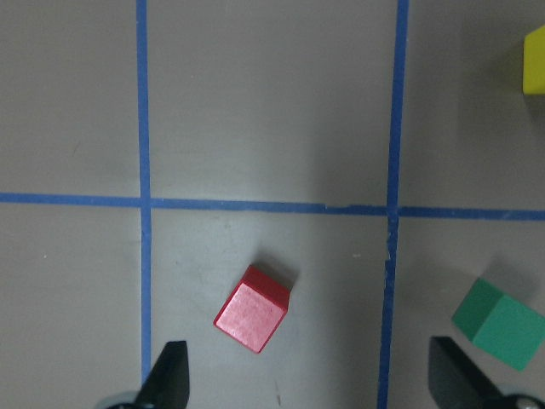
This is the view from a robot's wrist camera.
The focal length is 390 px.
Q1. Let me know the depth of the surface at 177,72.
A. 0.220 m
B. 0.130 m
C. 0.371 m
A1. C

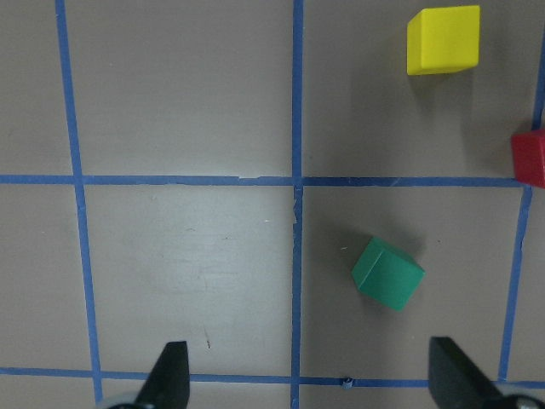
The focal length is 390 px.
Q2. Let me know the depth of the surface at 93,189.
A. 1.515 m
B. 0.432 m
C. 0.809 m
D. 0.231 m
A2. B

